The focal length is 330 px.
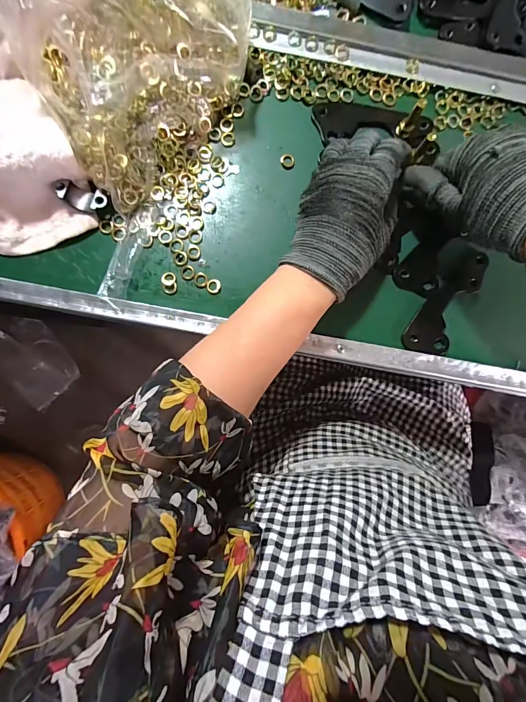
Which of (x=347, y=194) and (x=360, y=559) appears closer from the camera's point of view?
(x=360, y=559)

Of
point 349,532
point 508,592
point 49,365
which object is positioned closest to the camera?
point 508,592

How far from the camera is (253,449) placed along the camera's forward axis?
414 millimetres

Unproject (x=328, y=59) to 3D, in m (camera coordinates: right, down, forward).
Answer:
(0.061, -0.269, 0.308)

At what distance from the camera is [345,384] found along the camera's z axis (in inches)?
18.06

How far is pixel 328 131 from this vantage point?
1.010 ft

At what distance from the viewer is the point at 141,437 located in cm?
22.5

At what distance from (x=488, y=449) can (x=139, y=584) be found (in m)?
0.463

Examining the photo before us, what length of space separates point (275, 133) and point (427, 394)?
397mm

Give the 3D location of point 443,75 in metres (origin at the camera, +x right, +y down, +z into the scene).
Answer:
(0.169, -0.259, 0.313)

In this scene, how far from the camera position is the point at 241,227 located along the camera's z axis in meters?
0.307

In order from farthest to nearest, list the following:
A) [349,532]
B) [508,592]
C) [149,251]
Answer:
[149,251] > [349,532] > [508,592]

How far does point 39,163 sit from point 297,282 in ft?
0.731

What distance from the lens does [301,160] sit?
0.308 meters

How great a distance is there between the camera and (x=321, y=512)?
231mm

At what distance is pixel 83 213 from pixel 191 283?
0.111 m

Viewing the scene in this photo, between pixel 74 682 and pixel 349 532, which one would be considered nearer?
pixel 74 682

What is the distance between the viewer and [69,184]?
0.287 metres

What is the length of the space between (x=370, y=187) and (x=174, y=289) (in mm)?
179

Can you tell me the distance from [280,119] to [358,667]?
0.395 metres

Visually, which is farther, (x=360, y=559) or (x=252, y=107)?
(x=252, y=107)

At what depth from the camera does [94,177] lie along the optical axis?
284 millimetres

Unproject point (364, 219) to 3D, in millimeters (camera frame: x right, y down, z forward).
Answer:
(75, -96, 245)
